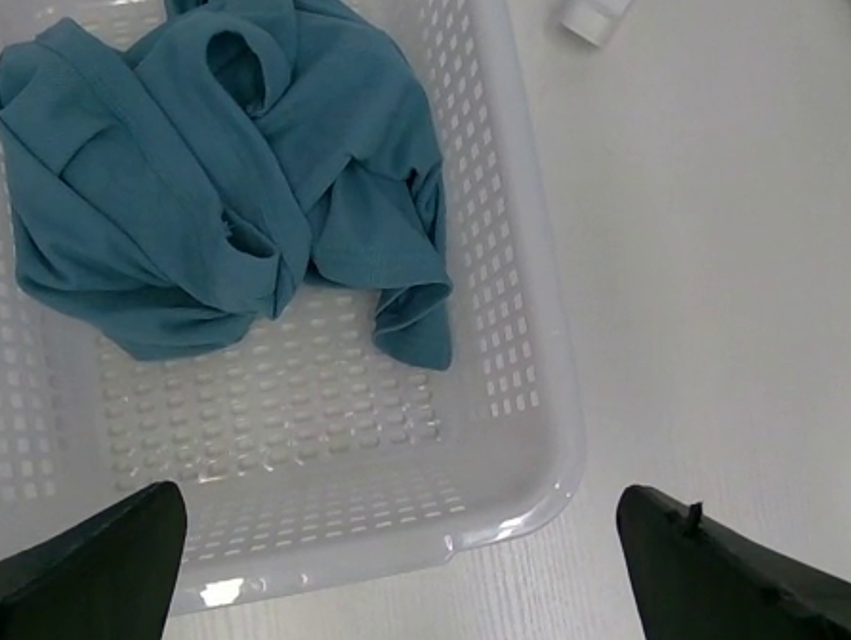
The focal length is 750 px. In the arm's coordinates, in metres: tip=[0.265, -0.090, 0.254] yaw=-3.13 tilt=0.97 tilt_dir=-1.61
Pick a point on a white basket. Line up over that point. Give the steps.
White basket: at (539, 474)
Spot straight below the gripper: (378, 490)
Offset right in the picture ≈ 0.063 m
Offset up in the picture ≈ 0.007 m
Picture right, in the arm's axes = (cos(yaw), sin(yaw)) = (cos(-3.13), sin(-3.13)) = (-1.000, -0.012)
Picture up, in the arm's axes = (-sin(yaw), cos(yaw)) = (0.012, -1.000)
Move = offset right × picture right + offset up × picture up = 0.063 × (-1.000, -0.012) + 0.007 × (0.012, -1.000) = (-0.063, -0.008) m
Target = tip + move = (0.265, -0.090) + (-0.063, -0.008) = (0.202, -0.098) m
Length of the move = √((-0.063)² + (-0.008)²) = 0.064 m
Lined up before moving (within 0.02 m)? 0.064 ≥ 0.02, so no
